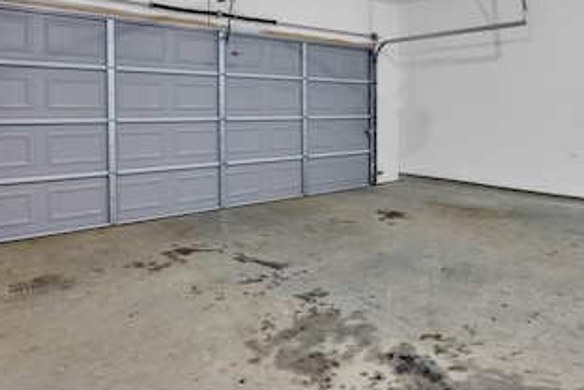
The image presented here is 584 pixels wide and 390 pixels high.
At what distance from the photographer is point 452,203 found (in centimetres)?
539

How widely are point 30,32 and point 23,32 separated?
2.1 inches

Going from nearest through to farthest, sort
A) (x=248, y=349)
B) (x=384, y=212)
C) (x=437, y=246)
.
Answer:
(x=248, y=349) < (x=437, y=246) < (x=384, y=212)

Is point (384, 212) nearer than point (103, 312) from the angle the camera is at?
No

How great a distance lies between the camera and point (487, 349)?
214cm

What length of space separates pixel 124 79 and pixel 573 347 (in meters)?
4.59

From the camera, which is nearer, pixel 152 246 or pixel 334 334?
pixel 334 334

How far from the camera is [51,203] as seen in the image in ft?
16.1

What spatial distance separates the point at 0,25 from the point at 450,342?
14.7ft

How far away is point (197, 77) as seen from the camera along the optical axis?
540cm

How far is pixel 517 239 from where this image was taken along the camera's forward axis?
379 cm

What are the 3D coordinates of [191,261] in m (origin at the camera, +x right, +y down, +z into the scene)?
(-0.67, 0.45, 3.84)

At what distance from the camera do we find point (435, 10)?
655 centimetres

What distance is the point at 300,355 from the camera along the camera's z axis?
2.29 meters

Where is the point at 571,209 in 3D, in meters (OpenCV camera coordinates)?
(3.11, 0.18, 4.71)

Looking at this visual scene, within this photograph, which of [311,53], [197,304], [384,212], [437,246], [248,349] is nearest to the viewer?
[248,349]

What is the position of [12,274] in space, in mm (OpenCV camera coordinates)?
(-1804, 474, 3796)

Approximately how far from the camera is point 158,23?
5.05 m

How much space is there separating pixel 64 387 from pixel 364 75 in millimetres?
5443

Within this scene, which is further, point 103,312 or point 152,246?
point 152,246

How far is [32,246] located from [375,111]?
4360mm

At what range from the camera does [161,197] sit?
5.43 m

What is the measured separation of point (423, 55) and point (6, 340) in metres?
6.01
